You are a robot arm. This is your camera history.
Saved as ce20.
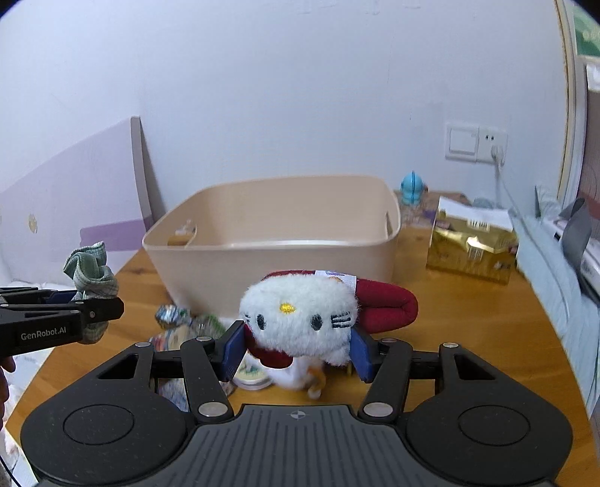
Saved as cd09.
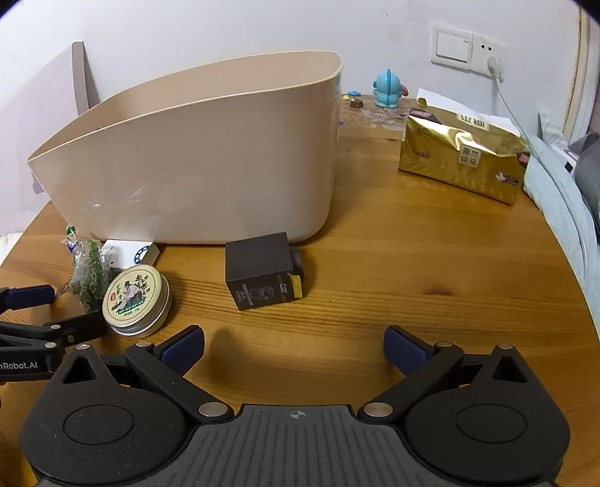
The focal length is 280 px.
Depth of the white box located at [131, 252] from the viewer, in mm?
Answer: 203 mm
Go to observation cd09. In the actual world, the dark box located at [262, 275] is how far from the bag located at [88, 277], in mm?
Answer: 135 mm
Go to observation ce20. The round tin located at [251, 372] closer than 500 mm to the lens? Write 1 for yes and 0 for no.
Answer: 1
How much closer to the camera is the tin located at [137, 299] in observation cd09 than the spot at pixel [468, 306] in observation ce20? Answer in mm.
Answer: 146 mm
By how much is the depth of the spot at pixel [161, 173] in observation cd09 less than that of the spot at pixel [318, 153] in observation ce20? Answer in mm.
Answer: 479 mm
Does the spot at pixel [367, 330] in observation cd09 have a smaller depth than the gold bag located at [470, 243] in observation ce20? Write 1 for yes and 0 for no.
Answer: 1
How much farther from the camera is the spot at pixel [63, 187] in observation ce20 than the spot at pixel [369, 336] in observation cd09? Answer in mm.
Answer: 552 mm
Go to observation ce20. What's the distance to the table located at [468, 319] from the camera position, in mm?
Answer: 293 mm
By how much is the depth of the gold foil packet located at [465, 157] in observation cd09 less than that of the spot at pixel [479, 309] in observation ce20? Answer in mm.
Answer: 86 mm
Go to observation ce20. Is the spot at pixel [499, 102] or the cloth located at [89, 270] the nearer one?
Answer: the cloth located at [89, 270]
